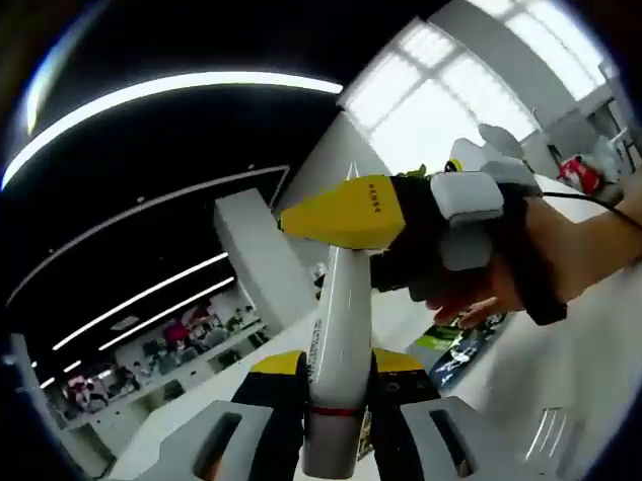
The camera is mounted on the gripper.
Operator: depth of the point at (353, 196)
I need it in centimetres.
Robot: 8.8cm
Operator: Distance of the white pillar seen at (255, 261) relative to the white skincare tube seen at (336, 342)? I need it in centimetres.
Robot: 285.5cm
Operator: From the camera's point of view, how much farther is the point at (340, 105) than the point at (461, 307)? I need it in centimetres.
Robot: 237.1cm
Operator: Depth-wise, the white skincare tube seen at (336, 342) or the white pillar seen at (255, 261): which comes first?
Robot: the white skincare tube
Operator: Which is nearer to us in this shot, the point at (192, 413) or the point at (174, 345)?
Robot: the point at (192, 413)
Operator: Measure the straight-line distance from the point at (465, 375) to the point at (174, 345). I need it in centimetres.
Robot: 505.1cm
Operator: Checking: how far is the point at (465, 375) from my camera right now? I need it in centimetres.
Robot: 13.9cm
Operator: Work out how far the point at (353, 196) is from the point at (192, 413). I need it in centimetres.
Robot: 67.3cm
